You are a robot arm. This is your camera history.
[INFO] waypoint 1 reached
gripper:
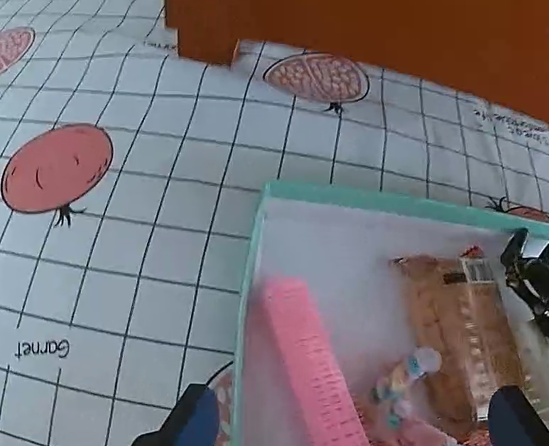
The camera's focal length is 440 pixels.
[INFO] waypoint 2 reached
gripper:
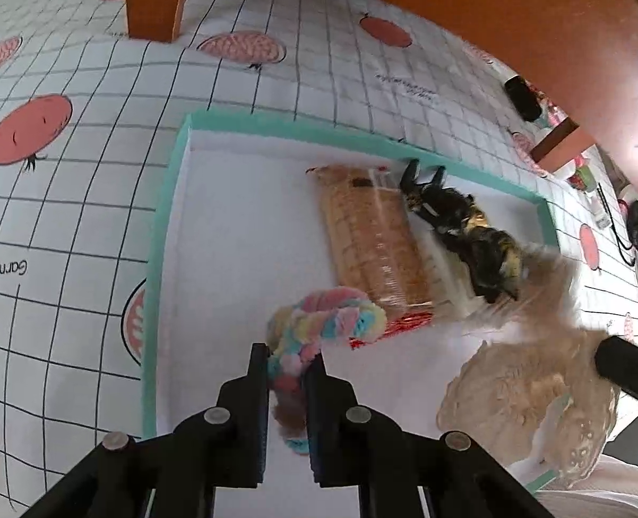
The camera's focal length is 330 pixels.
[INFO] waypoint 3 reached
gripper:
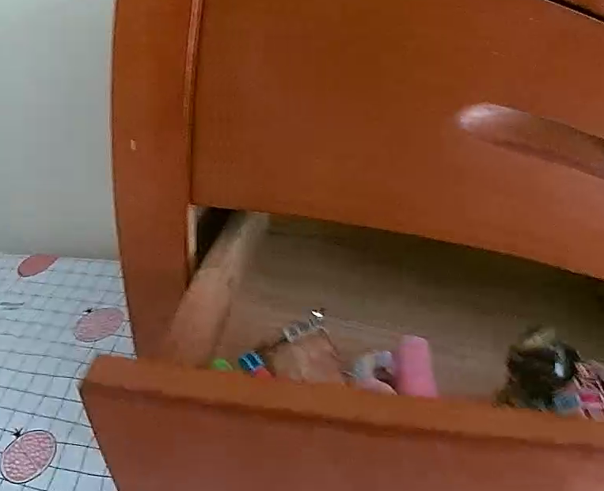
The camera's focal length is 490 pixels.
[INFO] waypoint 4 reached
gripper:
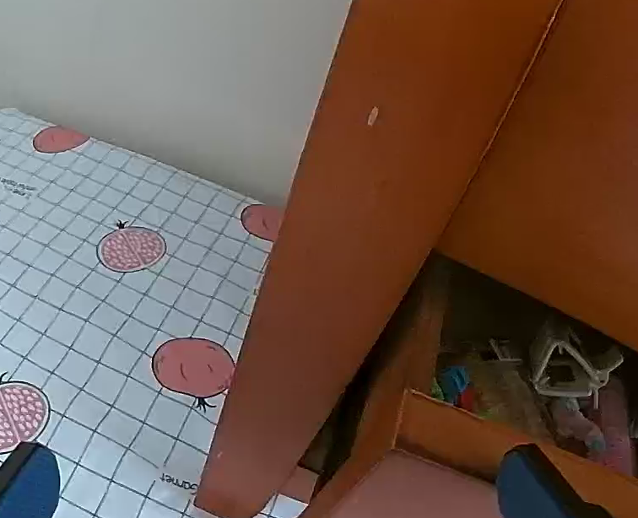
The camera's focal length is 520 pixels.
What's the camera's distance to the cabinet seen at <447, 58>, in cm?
12.5

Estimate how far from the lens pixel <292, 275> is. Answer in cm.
18.4

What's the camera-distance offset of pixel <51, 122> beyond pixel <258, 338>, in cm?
44.3

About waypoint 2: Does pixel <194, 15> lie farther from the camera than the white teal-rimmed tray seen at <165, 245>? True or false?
True.

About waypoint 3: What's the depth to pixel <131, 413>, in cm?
15.1

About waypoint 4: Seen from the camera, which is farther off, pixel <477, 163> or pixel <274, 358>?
pixel <274, 358>

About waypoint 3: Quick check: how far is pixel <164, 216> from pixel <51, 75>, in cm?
52.7

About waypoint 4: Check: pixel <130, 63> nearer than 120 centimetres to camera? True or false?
True.

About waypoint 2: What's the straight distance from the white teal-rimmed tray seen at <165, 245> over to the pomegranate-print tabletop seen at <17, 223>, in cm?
10.2

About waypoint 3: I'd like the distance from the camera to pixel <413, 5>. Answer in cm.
20.1

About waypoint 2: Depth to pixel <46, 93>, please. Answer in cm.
15.9

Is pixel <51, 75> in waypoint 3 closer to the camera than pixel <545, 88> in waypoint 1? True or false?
False.

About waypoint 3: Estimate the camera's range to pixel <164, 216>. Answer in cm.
26.4

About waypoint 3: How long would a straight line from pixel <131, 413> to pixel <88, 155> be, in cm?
62.0

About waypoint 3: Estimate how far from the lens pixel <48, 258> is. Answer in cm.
76.8

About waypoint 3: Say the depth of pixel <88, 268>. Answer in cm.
74.3

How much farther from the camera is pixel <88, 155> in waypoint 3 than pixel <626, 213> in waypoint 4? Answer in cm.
53.7

